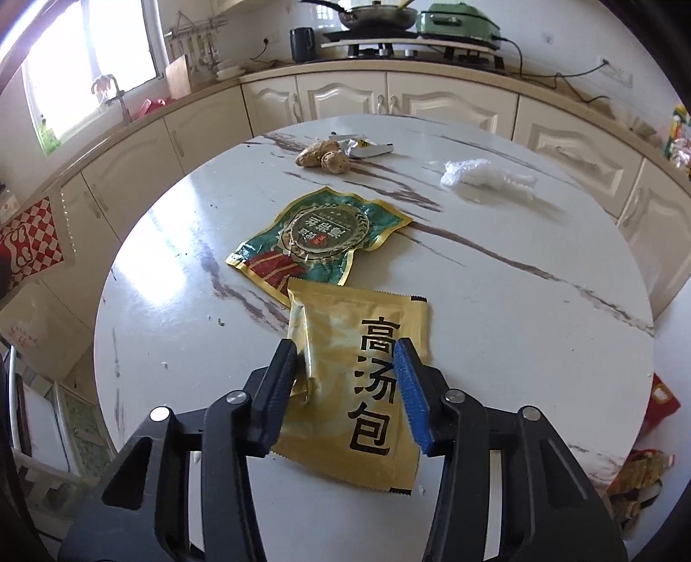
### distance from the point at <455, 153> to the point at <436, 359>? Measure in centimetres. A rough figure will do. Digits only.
26

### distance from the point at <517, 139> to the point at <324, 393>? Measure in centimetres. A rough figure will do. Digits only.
78

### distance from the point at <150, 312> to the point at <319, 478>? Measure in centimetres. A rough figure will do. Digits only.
16

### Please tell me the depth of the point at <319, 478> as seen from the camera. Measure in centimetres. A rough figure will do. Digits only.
9

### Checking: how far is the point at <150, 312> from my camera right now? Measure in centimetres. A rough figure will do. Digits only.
16

